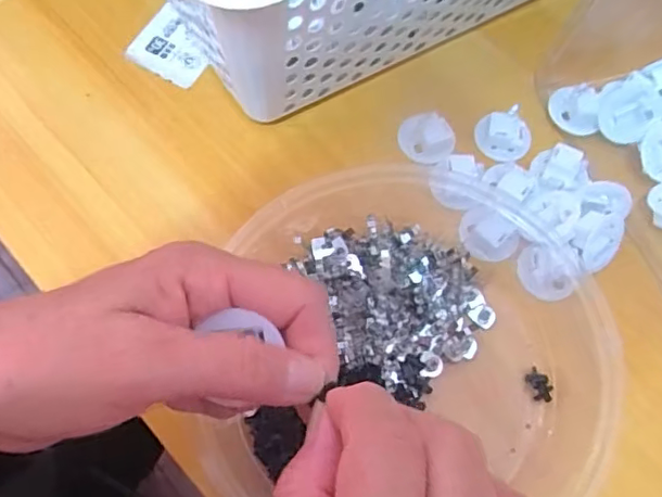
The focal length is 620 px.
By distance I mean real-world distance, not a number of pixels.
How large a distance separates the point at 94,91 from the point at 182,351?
24.5 cm

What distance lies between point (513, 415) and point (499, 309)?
54 mm

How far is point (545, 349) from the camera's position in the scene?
319 mm

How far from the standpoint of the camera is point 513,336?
0.321 m

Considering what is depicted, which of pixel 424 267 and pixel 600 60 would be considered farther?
pixel 600 60

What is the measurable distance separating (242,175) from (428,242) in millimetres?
113

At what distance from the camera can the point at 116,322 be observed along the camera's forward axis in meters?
0.182

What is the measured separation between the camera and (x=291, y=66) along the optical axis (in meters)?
0.315

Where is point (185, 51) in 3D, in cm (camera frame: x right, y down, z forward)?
(-9.0, -12.2, 38.3)

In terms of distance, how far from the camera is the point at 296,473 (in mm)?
184

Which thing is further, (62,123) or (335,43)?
(62,123)

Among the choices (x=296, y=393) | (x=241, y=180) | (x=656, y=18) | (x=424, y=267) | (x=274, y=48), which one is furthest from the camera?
(x=656, y=18)

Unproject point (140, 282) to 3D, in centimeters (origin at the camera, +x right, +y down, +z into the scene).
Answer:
(-6.0, 1.1, 19.4)

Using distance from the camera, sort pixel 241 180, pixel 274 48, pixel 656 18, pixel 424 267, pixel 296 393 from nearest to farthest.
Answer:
pixel 296 393 → pixel 274 48 → pixel 424 267 → pixel 241 180 → pixel 656 18

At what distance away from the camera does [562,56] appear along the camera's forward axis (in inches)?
14.25

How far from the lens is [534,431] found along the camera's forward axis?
30.3 cm

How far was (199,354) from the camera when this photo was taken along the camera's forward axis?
0.592ft

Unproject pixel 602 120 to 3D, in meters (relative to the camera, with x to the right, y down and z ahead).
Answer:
(0.154, -0.072, 0.351)

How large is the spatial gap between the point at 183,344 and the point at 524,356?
200 millimetres

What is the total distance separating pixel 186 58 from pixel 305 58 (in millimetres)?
103

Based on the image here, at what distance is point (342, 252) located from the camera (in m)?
0.320

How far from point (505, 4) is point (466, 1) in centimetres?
5.4

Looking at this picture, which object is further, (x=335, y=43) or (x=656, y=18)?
(x=656, y=18)
